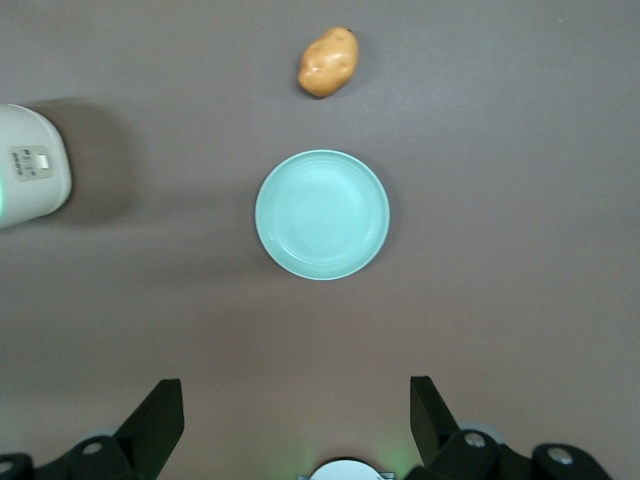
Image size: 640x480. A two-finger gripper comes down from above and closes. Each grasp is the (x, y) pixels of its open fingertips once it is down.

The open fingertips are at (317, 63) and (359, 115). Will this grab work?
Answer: No

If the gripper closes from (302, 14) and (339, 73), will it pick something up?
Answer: No

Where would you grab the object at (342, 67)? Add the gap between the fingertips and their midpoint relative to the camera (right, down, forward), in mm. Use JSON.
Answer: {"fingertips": [[310, 38], [348, 91]], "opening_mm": 86, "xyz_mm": [7, -239, 522]}

